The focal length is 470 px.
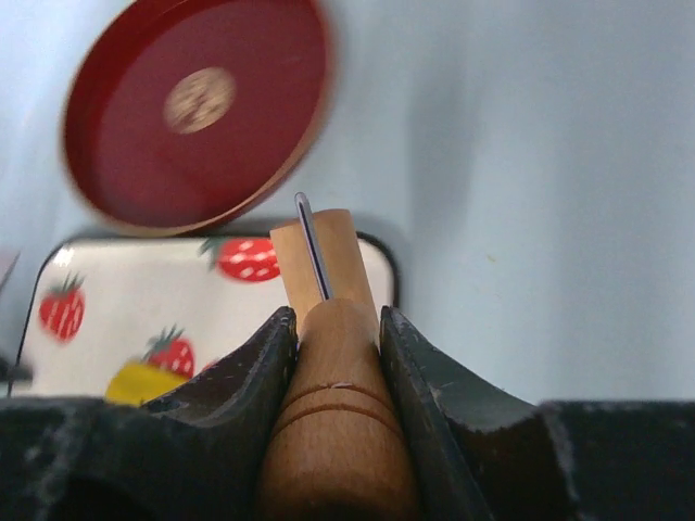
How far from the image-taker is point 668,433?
0.110 ft

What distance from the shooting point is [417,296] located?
1.165 ft

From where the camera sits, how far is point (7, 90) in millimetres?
568

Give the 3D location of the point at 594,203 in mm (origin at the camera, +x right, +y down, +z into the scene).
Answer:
(179, -41, 340)

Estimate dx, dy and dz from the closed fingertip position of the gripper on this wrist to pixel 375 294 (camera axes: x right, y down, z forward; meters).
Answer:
(0.024, 0.008, 0.209)

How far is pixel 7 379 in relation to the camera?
0.41 meters

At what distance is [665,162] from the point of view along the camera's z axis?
0.34 m

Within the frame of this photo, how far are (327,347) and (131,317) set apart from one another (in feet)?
1.20

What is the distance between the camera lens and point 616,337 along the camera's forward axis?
311 mm

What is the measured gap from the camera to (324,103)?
41.0cm

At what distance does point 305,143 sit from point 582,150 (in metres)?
0.22

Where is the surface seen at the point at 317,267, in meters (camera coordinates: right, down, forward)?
(-0.013, 0.003, 0.200)

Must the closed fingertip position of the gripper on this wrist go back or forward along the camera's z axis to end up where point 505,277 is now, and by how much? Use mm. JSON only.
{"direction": "forward", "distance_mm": 193}

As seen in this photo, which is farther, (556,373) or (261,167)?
(261,167)

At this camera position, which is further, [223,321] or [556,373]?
[223,321]

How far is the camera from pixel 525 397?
0.32m

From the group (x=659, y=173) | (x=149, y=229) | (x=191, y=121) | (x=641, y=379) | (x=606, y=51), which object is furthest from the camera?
(x=191, y=121)

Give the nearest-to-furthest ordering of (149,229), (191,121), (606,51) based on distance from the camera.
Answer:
(606,51) → (149,229) → (191,121)

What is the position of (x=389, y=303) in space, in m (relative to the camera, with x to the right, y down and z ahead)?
(0.031, 0.033, 0.355)

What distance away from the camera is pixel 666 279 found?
1.027ft

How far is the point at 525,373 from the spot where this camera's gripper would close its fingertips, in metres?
0.22

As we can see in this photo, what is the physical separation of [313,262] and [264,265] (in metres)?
0.20

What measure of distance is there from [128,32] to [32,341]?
1.133 feet

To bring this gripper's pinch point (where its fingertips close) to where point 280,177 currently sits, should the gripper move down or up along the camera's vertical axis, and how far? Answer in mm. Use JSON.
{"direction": "up", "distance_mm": 88}

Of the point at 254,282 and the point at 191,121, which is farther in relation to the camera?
the point at 191,121

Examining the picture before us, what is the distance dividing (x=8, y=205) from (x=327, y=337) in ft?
1.80

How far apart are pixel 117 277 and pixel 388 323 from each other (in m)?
0.39
